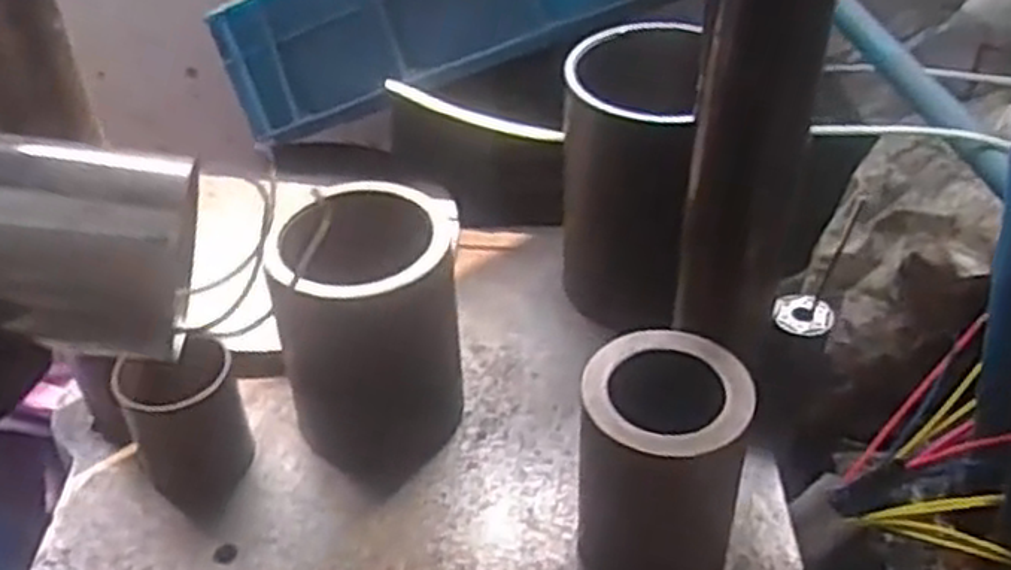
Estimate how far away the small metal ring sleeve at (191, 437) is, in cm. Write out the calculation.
Edge pixels: (155, 360), (203, 517)
Actual span ≈ 10.2 cm
Span in pixels = √((203 - 155)² + (517 - 360)²) = 164 px
Focal length ≈ 1020 px
Distance = focal length × actual span / span in pixels = 1020 × 10.2 / 164 = 63.4 cm
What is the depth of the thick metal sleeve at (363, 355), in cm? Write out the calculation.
Edge pixels: (361, 180), (381, 490)
Actual span ≈ 19.8 cm
Span in pixels = √((381 - 361)² + (490 - 180)²) = 311 px
Distance = focal length × actual span / span in pixels = 1020 × 19.8 / 311 = 64.9 cm
